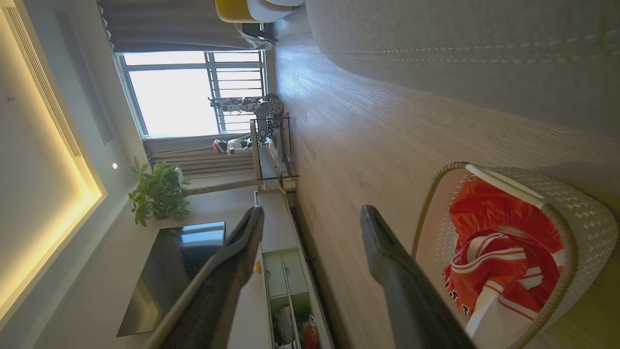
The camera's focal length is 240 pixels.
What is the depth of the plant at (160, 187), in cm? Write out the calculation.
Physical size ≈ 70.0 cm
Edges: (129, 194), (179, 184)
Size in pixels = √((179 − 129)² + (194 − 184)²) = 51 px
Distance from the camera = focal length × physical size ÷ size in pixels = 240 × 70.0 ÷ 51 = 329.4 cm
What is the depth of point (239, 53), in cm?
344.7
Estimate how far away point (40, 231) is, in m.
2.347
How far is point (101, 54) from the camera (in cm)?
310.0
